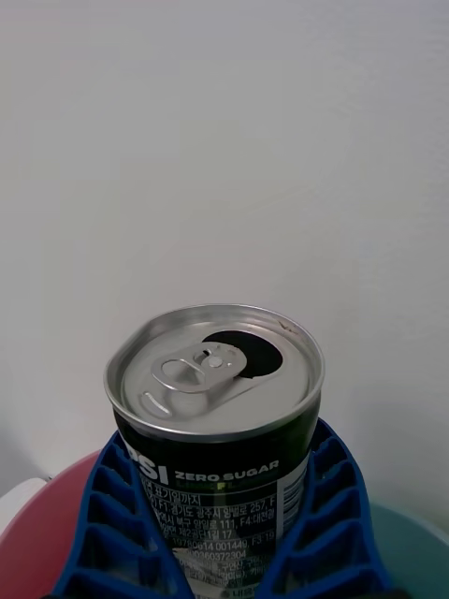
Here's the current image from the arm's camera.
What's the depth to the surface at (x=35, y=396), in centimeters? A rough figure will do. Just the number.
51
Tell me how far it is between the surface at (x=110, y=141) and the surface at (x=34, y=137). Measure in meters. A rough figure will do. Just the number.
0.09
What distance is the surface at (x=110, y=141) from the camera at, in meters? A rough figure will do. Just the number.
0.24
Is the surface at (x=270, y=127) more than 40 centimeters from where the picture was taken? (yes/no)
no
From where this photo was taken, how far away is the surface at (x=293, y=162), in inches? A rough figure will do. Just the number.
7
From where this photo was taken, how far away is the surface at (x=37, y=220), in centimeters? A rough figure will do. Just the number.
33
